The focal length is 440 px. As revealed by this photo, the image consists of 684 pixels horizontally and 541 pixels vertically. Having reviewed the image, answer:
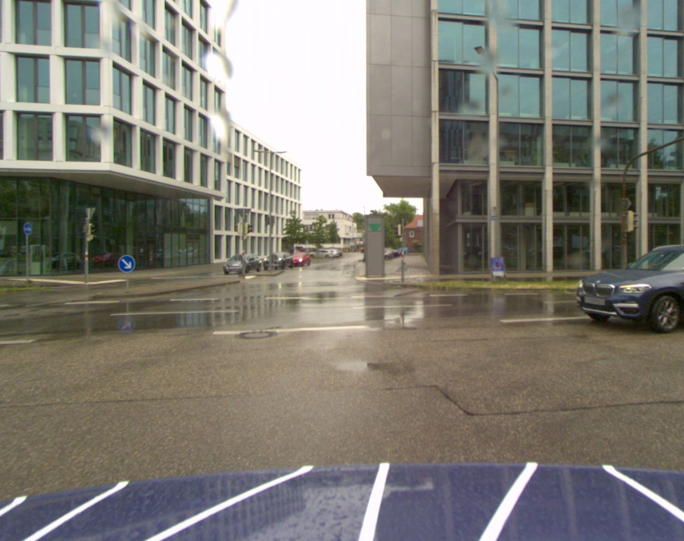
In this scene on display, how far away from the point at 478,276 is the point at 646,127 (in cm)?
1693

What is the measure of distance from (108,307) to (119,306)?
0.30 meters

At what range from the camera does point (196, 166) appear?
37.9 metres

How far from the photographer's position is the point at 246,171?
200 ft

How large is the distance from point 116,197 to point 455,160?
26.1 metres

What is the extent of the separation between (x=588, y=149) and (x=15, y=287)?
3638cm

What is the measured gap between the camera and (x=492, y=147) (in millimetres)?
28590

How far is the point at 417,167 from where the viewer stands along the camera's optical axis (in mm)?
29369

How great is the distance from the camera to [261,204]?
6670 cm

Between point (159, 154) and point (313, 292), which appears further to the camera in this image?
point (159, 154)

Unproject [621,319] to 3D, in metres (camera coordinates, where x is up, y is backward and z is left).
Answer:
(-0.98, -8.20, -5.59)

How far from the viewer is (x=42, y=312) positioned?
13239 mm

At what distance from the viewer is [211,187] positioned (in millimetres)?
40603

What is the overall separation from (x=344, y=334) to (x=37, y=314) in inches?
360

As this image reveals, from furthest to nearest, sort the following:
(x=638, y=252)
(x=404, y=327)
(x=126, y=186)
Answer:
(x=126, y=186) → (x=638, y=252) → (x=404, y=327)

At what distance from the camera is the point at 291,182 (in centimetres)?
7968

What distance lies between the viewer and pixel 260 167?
64.1m

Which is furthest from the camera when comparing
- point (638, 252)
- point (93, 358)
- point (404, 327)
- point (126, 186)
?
point (126, 186)

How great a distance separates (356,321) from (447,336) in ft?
8.33

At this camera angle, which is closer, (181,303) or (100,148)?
(181,303)

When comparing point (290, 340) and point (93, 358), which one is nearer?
point (93, 358)

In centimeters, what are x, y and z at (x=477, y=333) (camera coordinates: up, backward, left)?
(-130, -900, -288)

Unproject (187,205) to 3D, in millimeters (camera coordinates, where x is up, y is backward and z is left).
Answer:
(6749, -45840, 15372)
